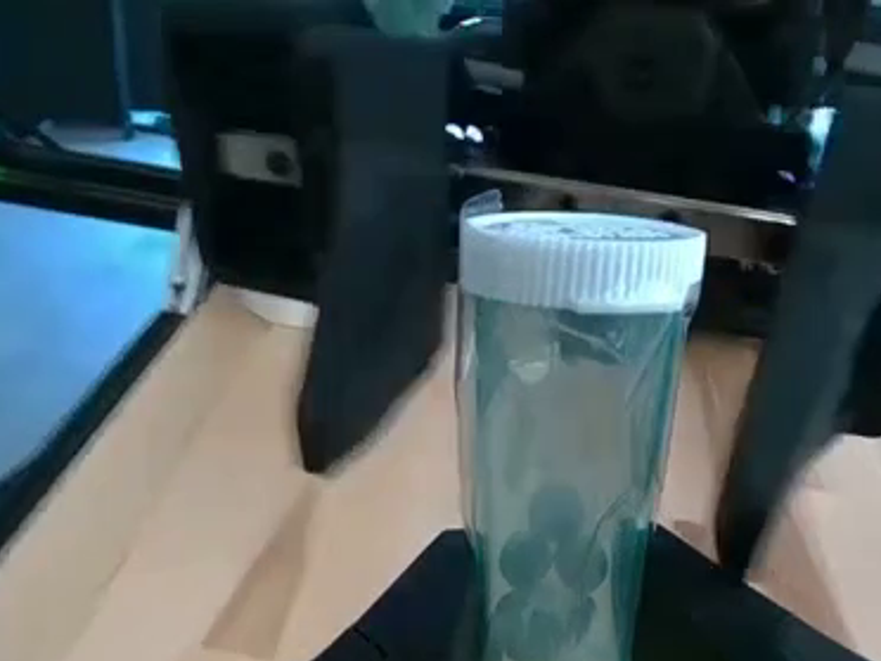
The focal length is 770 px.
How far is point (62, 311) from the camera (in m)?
1.942
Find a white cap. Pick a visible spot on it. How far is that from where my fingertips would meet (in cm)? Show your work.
Where the fingertips would meet: pixel (555, 558), depth: about 10.9 cm
White cap: pixel (583, 261), depth: about 8.1 cm
Ahead = object depth - fingertip depth = 8.1 - 10.9 = -2.8 cm
Right of the fingertips: about 0.0 cm
Down from the fingertips: about -3.6 cm
Total distance = sqrt(ahead^2 + right^2 + down^2) = sqrt((-2.8)^2 + 0.0^2 + (-3.6)^2) = 4.6 cm
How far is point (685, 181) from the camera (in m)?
0.136
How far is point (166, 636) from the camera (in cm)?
31.7
